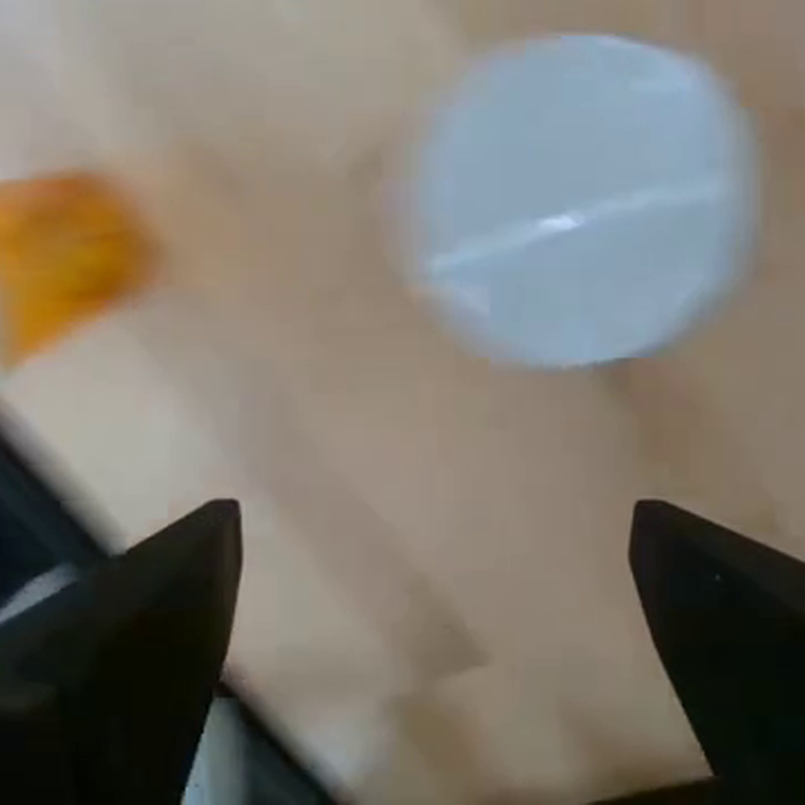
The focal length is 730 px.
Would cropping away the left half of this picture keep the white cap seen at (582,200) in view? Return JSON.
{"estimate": "yes"}
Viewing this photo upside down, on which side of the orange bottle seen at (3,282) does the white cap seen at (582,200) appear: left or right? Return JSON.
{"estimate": "left"}
